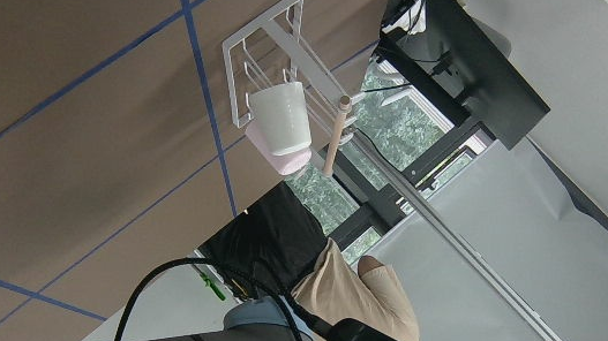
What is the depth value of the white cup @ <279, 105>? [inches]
27.1 inches

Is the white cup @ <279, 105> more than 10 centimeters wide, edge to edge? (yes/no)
no

